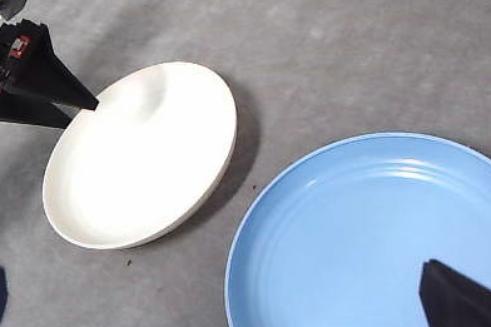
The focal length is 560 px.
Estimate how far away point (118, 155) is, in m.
0.540
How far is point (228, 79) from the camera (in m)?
0.542
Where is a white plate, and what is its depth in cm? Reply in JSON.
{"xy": [142, 154], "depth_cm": 52.7}
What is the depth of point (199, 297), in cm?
41.9
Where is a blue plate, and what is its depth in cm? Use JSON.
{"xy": [391, 283], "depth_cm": 35.9}
